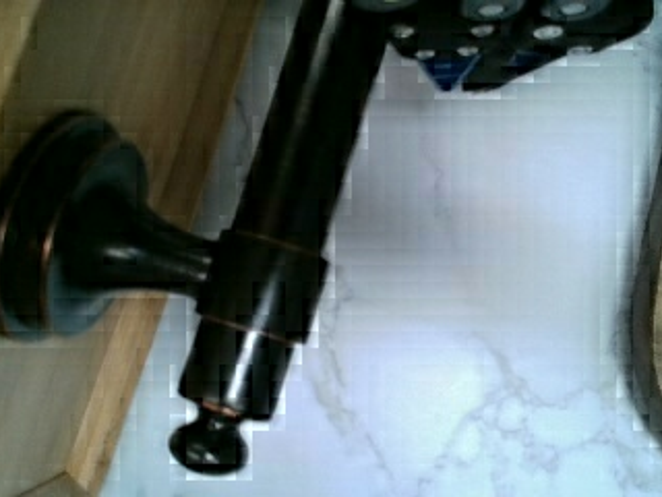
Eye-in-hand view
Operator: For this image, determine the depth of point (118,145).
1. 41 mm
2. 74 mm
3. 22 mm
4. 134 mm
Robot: 4
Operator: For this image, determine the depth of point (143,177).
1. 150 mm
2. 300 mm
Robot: 1
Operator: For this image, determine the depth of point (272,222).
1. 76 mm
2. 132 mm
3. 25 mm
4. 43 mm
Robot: 2
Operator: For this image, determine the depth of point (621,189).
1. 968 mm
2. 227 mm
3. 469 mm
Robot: 2
